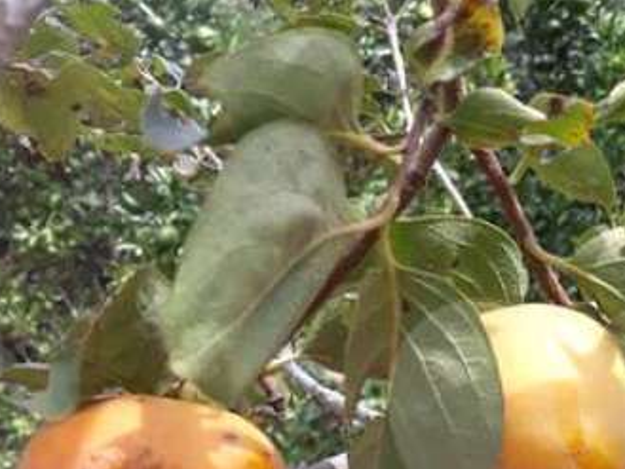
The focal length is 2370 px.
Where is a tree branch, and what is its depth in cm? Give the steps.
Position in the image: (521, 226)
Endpoints: (481, 150), (568, 306)
Size in the image = sqrt((568 - 481)^2 + (306 - 150)^2) = 179 px
True size ≈ 5.0 cm
Distance from the camera = focal length * true size / size in the image = 2370 * 5.0 / 179 = 66.2 cm
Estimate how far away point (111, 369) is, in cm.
67.5
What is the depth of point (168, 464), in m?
0.633
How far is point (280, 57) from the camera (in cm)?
57.9
